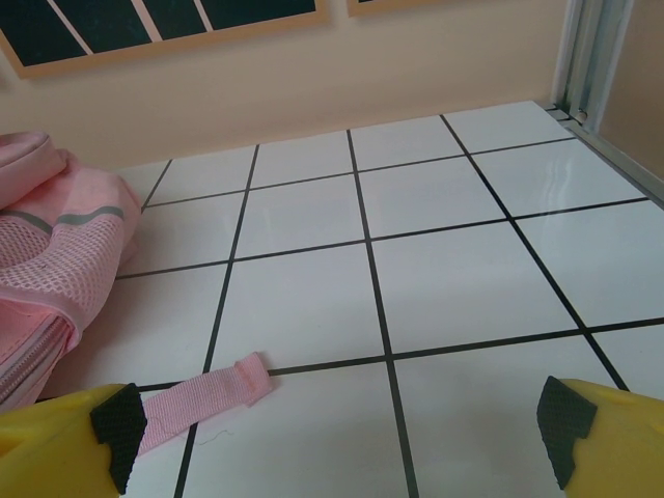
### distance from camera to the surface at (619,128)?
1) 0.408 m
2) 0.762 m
1)

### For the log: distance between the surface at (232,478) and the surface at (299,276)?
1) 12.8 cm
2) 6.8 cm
1)

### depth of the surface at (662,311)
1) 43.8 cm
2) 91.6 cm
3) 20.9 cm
3)

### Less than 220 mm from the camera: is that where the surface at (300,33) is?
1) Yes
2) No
2)

